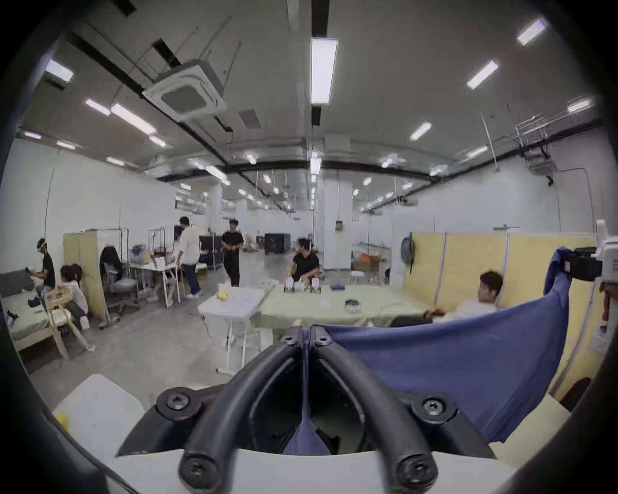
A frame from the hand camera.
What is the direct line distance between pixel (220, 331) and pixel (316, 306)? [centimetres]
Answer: 138
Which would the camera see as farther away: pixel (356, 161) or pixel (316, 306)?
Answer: pixel (356, 161)
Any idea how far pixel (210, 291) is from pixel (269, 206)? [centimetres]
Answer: 527
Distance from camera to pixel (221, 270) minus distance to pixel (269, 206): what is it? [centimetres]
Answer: -228
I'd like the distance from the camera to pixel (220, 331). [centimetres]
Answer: 212
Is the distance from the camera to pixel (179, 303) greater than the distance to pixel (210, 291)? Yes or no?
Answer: No
